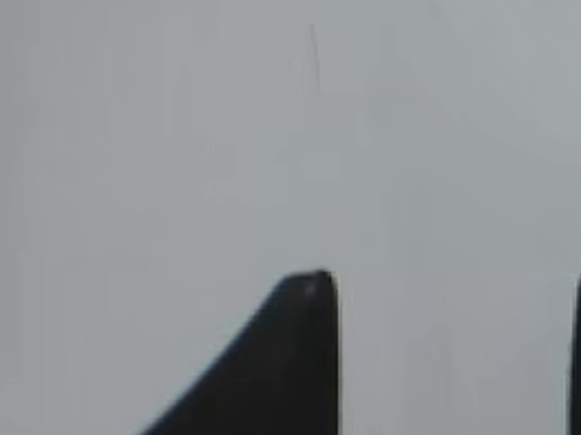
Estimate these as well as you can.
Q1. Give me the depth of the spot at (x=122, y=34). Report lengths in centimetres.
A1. 47.3

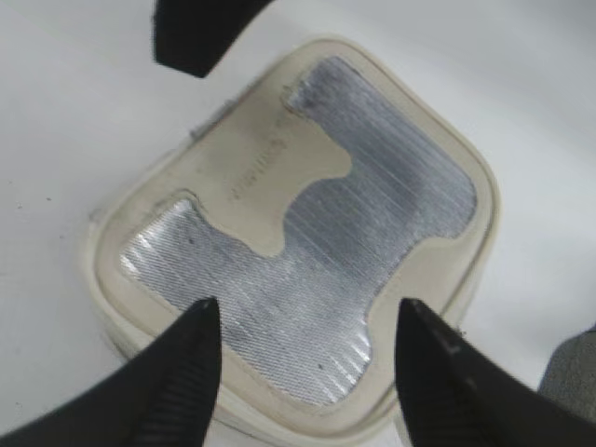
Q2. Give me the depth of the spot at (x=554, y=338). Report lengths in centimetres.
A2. 36.0

